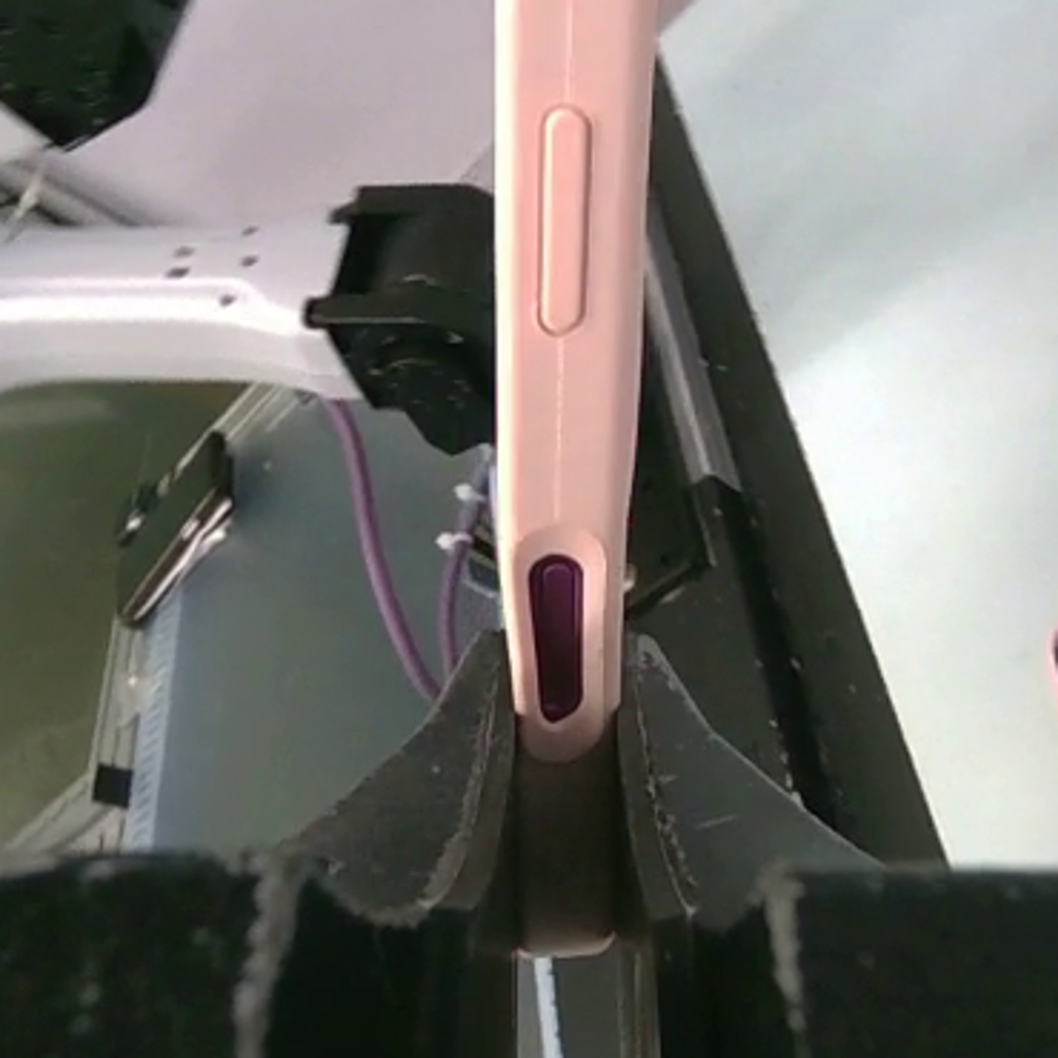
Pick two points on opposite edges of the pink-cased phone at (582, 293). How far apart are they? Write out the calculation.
True span ≈ 1.1 cm
Endpoints: (497, 289), (640, 297)
Span in pixels = √((640 - 497)² + (297 - 289)²) = 143 px
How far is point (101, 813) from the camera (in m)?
0.762
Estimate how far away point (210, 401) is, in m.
0.972
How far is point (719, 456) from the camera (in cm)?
46.4
